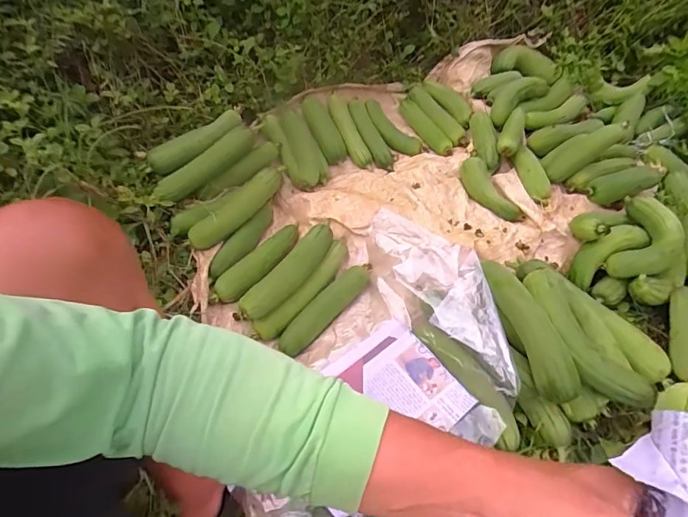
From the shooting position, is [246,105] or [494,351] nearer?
[494,351]

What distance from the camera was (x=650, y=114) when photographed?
3.515 feet

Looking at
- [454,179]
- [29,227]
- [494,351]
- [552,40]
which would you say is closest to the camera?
[29,227]

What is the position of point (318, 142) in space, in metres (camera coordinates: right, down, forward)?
(-0.061, -0.280, 1.051)

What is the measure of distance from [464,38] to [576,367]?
3.079ft

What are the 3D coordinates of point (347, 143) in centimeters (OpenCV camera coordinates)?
(0.8, -28.4, 108.0)

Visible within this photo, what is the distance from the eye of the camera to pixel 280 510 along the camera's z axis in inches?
23.08

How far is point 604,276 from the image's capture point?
2.724 ft

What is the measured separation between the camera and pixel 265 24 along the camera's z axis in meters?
1.137

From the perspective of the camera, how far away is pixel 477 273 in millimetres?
734

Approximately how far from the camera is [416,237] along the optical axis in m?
0.854

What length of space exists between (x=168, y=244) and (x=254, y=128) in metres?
0.349

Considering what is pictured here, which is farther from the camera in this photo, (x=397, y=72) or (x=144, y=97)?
(x=397, y=72)

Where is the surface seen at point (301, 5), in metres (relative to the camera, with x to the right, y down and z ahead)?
(-0.101, -0.603, 1.043)

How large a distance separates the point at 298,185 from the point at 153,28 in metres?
0.517

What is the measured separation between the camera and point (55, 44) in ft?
3.031

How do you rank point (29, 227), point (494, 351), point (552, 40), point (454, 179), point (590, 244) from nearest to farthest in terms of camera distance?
point (29, 227)
point (494, 351)
point (590, 244)
point (454, 179)
point (552, 40)

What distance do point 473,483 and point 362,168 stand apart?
2.855 feet

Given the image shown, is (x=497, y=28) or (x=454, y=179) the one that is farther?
(x=497, y=28)

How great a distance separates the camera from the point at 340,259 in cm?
89.5

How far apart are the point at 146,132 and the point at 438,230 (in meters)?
0.699

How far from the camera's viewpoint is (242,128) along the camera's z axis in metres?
1.039

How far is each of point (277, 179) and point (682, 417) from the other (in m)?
0.864
